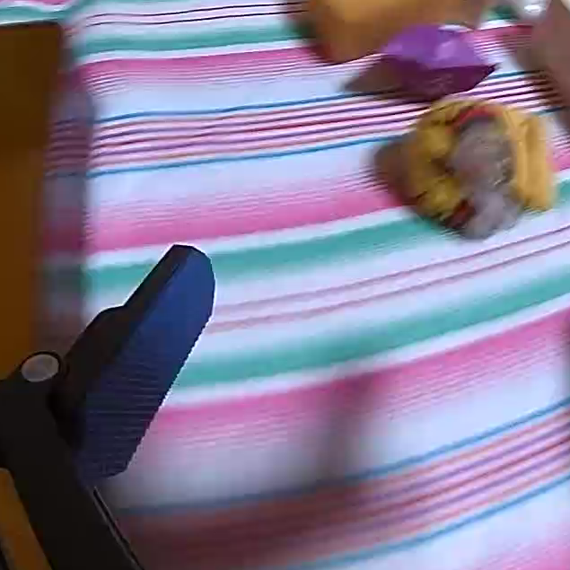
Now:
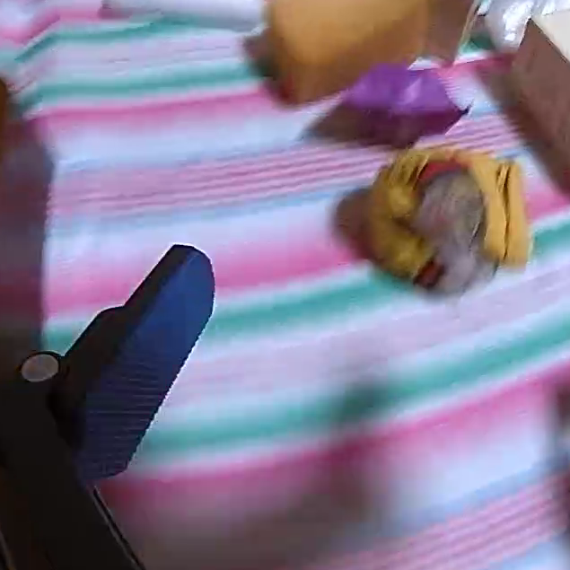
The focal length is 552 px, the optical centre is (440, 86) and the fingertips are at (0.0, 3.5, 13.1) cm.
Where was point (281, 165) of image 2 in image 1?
[320, 113]
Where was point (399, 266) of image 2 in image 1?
[432, 207]
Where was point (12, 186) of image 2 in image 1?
[58, 134]
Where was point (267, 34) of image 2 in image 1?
out of view
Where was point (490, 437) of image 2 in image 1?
[514, 370]
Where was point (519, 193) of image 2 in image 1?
[542, 145]
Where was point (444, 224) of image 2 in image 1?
[476, 167]
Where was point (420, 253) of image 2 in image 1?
[455, 194]
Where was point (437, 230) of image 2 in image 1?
[470, 172]
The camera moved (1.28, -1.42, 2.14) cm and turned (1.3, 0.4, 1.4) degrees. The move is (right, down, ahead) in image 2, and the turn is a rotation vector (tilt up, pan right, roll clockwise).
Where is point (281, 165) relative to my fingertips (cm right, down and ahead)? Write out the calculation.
Match in image 1: (320, 113)
Lens distortion: too large to triangulate
Depth: about 25.2 cm
Right of the camera: about -7.5 cm
Down from the camera: about 3.8 cm
From the fingertips = (right, down, depth) - fingertips = (-7.5, 3.8, 25.2) - (0.0, 3.5, 13.1) = (-7.5, 0.3, 12.1) cm
If I closed now, would that point be between the fingertips? no
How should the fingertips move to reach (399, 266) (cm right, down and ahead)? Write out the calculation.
Match in image 1: (432, 207)
Lens distortion: too large to triangulate
Depth: about 21.4 cm
Right of the camera: about -1.7 cm
Down from the camera: about 7.2 cm
From the fingertips = (right, down, depth) - fingertips = (-1.7, 7.2, 21.4) - (0.0, 3.5, 13.1) = (-1.7, 3.7, 8.3) cm
If I closed now, would that point be between the fingertips? no
